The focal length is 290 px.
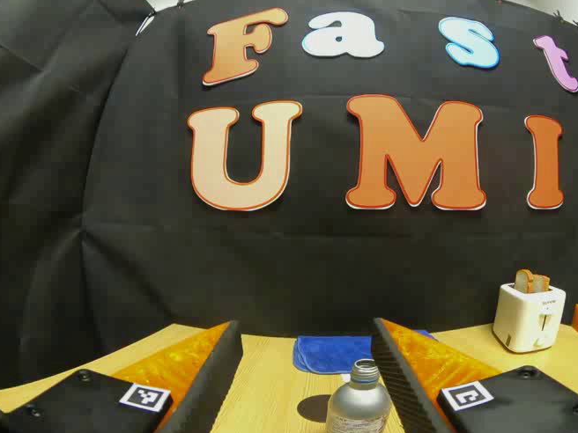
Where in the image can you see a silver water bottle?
(358, 419)

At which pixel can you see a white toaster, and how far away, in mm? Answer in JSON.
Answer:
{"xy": [529, 316], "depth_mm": 387}

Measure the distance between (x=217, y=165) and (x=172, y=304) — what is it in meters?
0.423

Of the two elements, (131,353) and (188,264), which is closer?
(131,353)

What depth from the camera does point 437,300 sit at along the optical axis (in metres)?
0.611

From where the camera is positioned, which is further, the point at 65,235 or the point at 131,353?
the point at 65,235

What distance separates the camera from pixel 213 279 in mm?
655

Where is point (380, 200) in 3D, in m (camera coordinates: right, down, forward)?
(0.203, -0.040, 0.603)

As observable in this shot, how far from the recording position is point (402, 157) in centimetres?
59.1

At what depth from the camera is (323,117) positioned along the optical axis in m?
0.613

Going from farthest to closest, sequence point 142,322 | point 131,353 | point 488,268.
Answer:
point 142,322 > point 488,268 > point 131,353

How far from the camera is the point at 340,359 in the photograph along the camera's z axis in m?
0.467

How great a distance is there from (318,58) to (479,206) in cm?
59.2

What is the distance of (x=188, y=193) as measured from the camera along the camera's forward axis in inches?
26.02

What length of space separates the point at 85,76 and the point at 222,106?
526mm

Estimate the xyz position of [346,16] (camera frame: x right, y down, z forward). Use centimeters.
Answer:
(15.9, -65.5, 60.6)

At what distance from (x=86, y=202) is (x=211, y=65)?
583mm

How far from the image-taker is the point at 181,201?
2.172 feet

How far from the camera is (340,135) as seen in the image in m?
0.610
